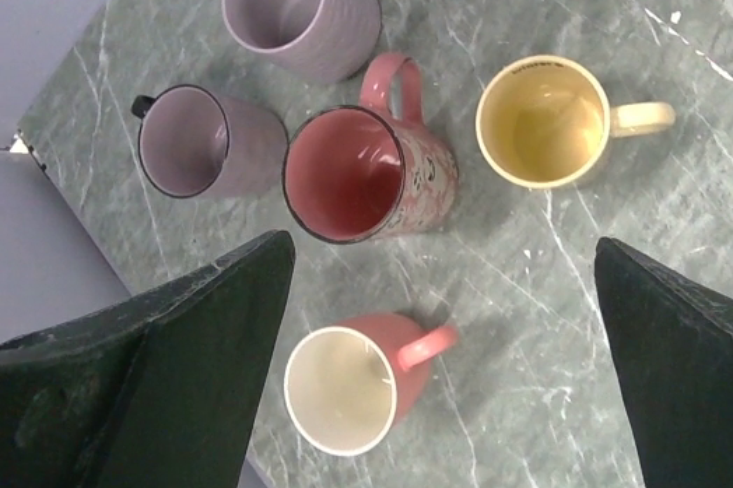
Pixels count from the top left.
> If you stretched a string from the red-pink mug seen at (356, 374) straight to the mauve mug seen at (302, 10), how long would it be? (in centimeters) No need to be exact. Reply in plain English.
Measured in 3D, the distance from the red-pink mug seen at (356, 374) to the mauve mug seen at (302, 10) is 31cm.
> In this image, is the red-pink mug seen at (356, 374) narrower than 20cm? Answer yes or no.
yes
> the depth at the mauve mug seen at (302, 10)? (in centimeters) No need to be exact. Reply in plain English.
In camera coordinates, the mauve mug seen at (302, 10) has a depth of 48cm.
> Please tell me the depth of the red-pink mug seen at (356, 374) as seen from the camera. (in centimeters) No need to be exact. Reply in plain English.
The camera's distance to the red-pink mug seen at (356, 374) comes out to 44cm.
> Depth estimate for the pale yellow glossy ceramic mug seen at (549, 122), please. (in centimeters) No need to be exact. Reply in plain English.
The camera's distance to the pale yellow glossy ceramic mug seen at (549, 122) comes out to 42cm.
